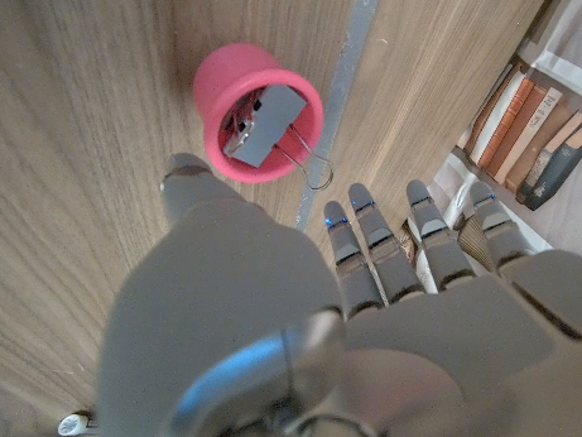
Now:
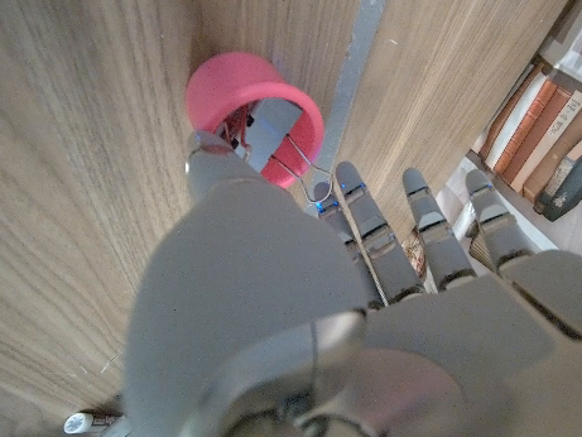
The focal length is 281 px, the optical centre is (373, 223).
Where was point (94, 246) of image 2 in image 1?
[100, 237]
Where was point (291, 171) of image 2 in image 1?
[292, 159]
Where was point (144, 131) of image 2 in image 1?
[154, 122]
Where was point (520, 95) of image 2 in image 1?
[501, 92]
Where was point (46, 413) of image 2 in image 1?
[40, 414]
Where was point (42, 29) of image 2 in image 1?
[68, 24]
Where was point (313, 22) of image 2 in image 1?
[312, 21]
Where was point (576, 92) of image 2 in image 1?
[551, 89]
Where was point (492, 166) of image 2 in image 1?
[477, 160]
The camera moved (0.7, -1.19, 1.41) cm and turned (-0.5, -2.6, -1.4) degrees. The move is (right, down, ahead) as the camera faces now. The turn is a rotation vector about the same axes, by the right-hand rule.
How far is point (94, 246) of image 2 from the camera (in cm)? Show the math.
Same point in image 1: (100, 237)
Lens distortion: small
Corrected for the turn = (100, 237) rotated by (0.5, 2.6, 1.4) degrees = (124, 228)
Parallax in x = 124 - 94 = 30 px
Pixels from centre = 124 - 373 = -249 px
Depth = (focal length · move right - pixels from centre · move ahead) / parallax = (281 · 0.7 - (-249) · 1.41) / 30 = (196.7 - (-351.09)) / 30 = 547.79 / 30 = 18.3 cm
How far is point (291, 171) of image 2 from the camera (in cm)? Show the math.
Same point in image 1: (292, 159)
Lens distortion: small, but non-square pixels can throw off triangulation
Depth ≈ 17.5 cm
